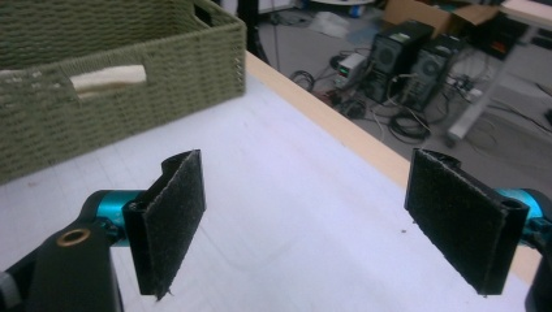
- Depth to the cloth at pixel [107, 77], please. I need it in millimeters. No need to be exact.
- 384 mm.
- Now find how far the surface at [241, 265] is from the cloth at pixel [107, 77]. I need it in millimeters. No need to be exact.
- 309 mm.
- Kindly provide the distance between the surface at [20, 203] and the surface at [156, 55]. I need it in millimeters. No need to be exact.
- 227 mm.
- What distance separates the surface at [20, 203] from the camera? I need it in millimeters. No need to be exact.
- 311 mm.
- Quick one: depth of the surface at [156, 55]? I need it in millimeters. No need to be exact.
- 353 mm.
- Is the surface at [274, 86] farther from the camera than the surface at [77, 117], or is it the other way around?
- The surface at [274, 86].
